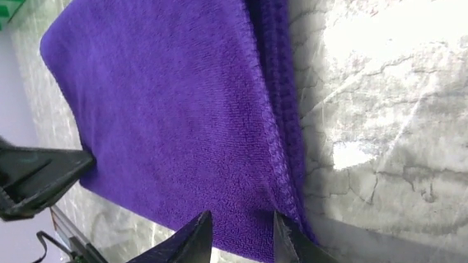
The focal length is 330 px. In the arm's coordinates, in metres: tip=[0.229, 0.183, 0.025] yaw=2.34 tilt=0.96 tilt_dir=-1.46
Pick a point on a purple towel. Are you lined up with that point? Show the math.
Purple towel: pixel (173, 73)
Spot straight below the gripper: (252, 215)
Offset right in the picture: about -0.060 m
Offset up in the picture: about 0.063 m
Picture right, in the arm's axes = (cos(yaw), sin(yaw)) = (cos(2.34), sin(2.34)) = (-0.696, 0.718)
Picture up, in the arm's axes = (-sin(yaw), cos(yaw)) = (-0.718, -0.696)
Move = offset right * picture right + offset up * picture up = -0.060 * (-0.696, 0.718) + 0.063 * (-0.718, -0.696) = (-0.003, -0.087) m
New position = tip + move = (0.229, 0.183) + (-0.003, -0.087) = (0.226, 0.096) m
Length of the move = sqrt((-0.003)^2 + (-0.087)^2) = 0.087 m
Lined up (within 0.02 m)? 0.087 >= 0.02, so no
